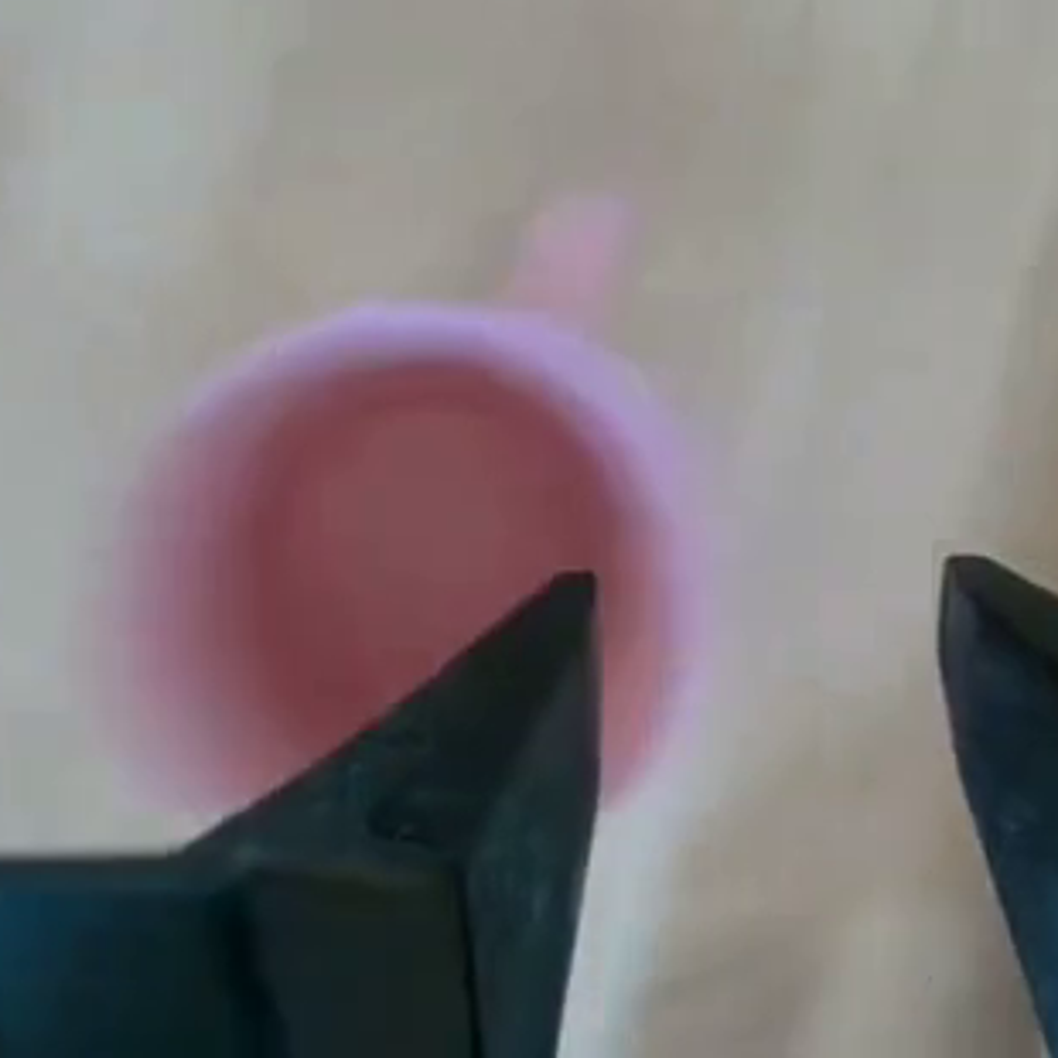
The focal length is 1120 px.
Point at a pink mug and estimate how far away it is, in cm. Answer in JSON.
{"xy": [421, 462], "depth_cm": 25.3}
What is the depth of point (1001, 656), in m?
0.09
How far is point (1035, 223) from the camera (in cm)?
27.4
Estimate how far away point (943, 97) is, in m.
0.27
